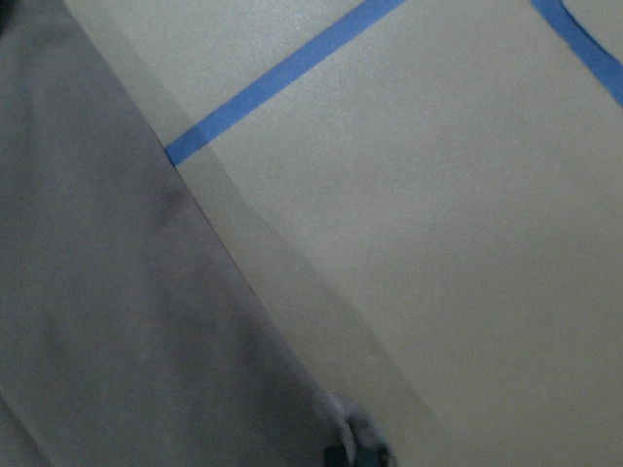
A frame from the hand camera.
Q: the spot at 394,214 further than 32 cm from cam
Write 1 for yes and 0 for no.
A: 0
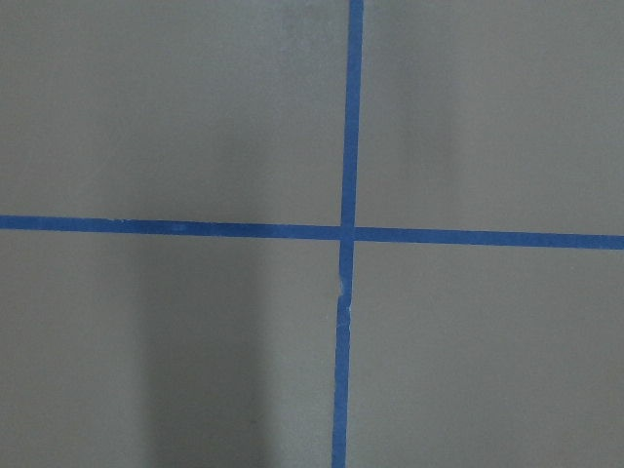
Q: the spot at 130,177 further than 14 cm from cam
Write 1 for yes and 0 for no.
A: 1
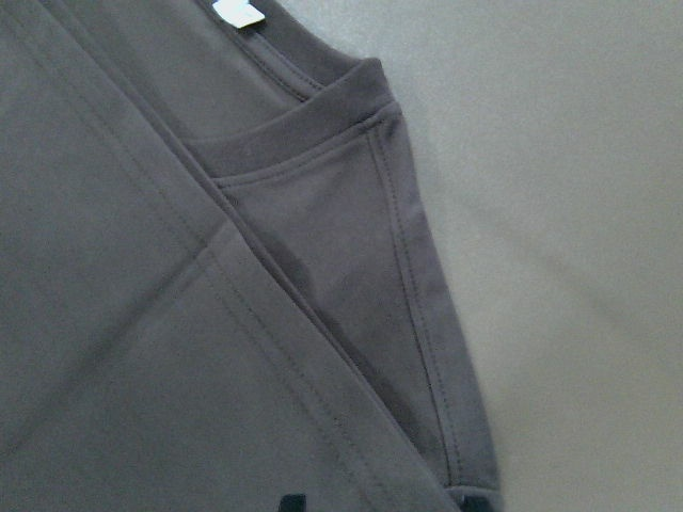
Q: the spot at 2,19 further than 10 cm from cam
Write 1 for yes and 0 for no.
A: 1
